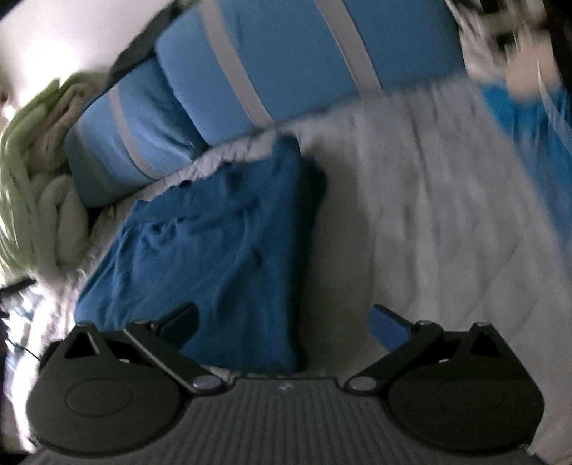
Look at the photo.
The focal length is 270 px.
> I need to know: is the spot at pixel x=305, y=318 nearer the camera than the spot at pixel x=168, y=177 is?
Yes.
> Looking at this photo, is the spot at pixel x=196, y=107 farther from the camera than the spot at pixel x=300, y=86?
Yes.
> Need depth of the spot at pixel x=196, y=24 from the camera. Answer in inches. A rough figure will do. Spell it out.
Fifteen inches.
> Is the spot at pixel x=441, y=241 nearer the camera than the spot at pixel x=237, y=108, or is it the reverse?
The spot at pixel x=441, y=241.
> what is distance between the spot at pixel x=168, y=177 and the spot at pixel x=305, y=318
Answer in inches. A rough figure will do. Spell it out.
Twenty-two inches.
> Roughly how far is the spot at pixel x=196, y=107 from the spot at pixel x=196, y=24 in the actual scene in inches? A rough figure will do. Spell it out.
Eight inches.
